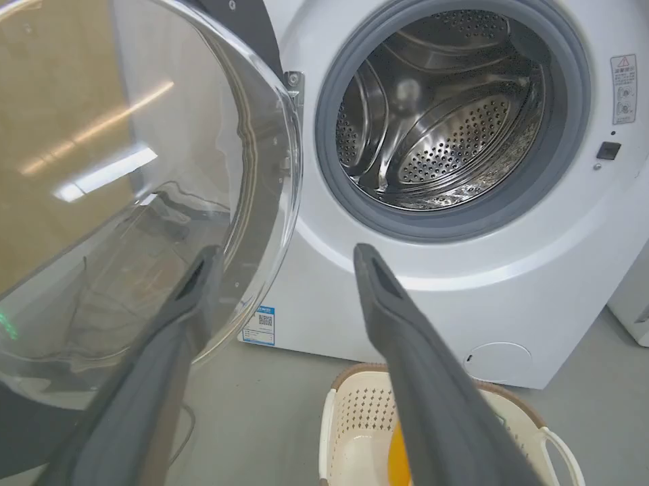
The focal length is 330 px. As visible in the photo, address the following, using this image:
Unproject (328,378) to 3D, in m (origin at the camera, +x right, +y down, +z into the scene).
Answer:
(0.007, 0.270, 0.666)

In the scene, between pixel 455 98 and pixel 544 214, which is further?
pixel 455 98

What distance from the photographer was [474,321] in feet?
1.90

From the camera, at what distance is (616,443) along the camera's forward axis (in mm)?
607

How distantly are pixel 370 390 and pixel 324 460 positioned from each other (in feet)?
0.54

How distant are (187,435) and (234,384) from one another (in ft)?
0.41

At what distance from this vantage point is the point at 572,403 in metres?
0.67

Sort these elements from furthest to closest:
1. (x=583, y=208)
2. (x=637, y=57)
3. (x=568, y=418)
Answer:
1. (x=568, y=418)
2. (x=583, y=208)
3. (x=637, y=57)

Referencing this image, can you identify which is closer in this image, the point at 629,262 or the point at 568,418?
the point at 629,262

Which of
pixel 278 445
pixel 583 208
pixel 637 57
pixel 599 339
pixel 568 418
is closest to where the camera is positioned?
pixel 637 57

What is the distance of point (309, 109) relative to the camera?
1.456 ft

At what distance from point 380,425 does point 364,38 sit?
1.916 feet

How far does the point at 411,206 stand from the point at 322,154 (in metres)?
0.18

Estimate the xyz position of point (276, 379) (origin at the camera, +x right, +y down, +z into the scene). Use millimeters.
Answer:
(-96, 271, 658)

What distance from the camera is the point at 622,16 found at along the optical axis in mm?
352

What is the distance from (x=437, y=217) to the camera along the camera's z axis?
536 mm

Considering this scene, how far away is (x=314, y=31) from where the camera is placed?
0.40 metres

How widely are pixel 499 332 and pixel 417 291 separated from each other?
16.5cm

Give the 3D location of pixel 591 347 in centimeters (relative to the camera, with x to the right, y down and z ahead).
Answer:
(61.5, 24.2, 79.9)

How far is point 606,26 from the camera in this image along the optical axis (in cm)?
35.9

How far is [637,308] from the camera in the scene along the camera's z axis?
31.91 inches

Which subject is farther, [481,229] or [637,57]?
[481,229]

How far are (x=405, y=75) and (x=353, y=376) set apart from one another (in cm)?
63.3
